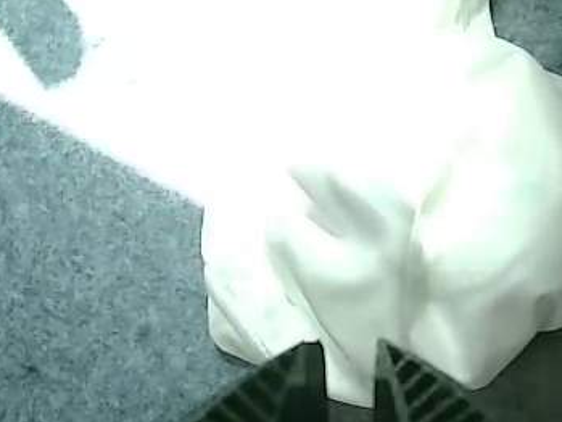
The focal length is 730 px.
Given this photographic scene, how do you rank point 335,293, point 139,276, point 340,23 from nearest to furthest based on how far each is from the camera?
1. point 335,293
2. point 340,23
3. point 139,276

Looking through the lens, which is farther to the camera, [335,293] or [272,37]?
[272,37]

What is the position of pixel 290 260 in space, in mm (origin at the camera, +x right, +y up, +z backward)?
(4, -18, -269)

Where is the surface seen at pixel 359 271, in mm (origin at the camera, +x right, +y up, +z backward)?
(27, -20, -244)

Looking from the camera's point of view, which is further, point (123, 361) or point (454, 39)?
point (123, 361)

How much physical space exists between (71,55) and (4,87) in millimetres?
42

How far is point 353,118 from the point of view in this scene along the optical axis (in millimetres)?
257

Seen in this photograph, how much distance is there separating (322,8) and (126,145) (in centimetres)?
11.5

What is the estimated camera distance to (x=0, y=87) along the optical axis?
0.40 m

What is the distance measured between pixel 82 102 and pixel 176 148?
61 millimetres

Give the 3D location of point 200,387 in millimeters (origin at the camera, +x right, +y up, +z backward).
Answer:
(-35, -77, -320)

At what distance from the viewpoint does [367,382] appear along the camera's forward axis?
0.25m

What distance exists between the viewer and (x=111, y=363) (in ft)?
1.11

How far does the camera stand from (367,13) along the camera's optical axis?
0.982ft

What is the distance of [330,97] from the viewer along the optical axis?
27.3 cm

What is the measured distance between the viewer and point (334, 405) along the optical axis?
296mm

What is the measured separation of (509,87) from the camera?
24.9 centimetres

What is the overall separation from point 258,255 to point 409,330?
8.1cm

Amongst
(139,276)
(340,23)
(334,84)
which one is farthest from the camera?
(139,276)

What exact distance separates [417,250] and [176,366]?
5.44 inches

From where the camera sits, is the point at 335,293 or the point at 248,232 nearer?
the point at 335,293

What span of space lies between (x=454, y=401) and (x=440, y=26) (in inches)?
8.74

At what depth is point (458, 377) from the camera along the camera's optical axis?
0.24 metres
